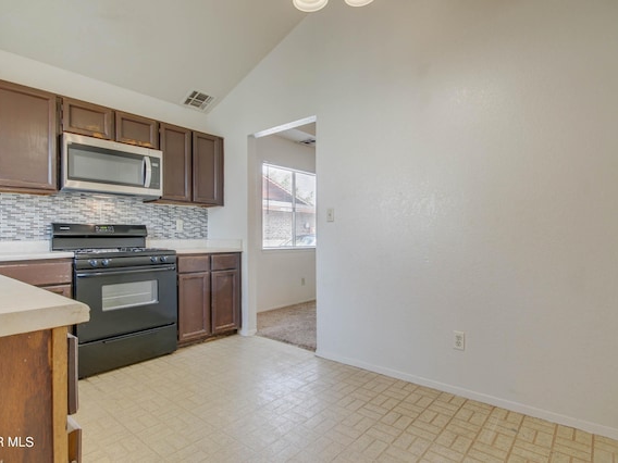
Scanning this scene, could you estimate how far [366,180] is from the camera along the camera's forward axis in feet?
9.20

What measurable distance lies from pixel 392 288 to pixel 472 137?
119cm

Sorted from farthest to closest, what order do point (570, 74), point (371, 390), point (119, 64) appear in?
1. point (119, 64)
2. point (371, 390)
3. point (570, 74)

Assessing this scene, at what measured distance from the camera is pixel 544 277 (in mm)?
2060

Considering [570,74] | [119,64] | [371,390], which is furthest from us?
[119,64]

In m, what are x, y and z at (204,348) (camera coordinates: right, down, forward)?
(-0.98, 1.09, 3.30)

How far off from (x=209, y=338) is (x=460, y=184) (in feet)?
8.86

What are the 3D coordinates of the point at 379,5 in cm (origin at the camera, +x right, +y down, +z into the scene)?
(54, -174, 273)

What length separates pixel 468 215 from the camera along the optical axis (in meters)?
2.32

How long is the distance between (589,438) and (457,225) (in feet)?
4.35

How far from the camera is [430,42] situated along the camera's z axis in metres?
2.48

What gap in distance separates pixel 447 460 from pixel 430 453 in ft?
0.27

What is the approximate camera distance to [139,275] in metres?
2.93

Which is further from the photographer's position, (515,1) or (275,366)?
(275,366)

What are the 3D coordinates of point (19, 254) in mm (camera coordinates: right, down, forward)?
(-1942, 156, 2352)

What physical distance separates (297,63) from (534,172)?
221cm

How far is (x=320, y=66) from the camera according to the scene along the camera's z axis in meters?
3.09

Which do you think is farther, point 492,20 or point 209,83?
point 209,83

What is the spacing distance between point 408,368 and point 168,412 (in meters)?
1.64

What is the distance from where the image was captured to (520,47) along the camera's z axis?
83.6 inches

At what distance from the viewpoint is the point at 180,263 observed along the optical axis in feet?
10.7

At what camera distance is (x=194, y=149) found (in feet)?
11.8

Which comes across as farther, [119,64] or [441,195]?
[119,64]
